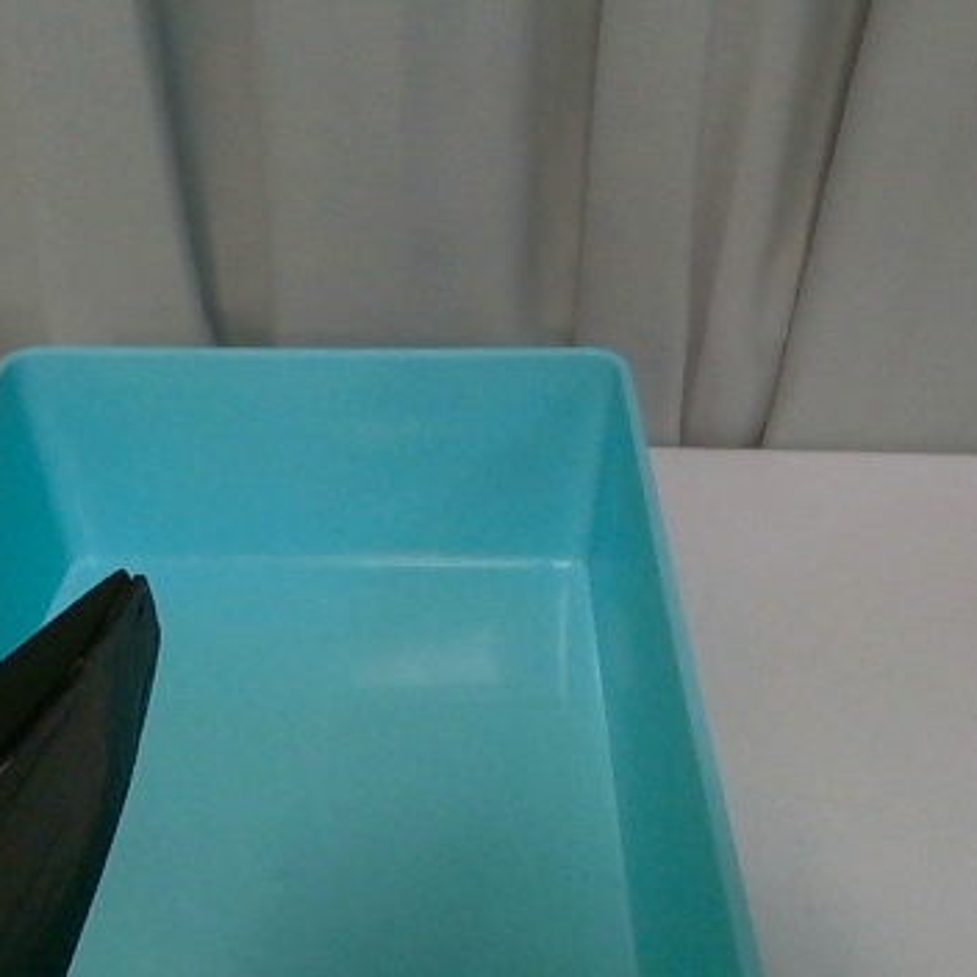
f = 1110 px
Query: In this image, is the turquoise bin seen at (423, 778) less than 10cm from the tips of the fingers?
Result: no
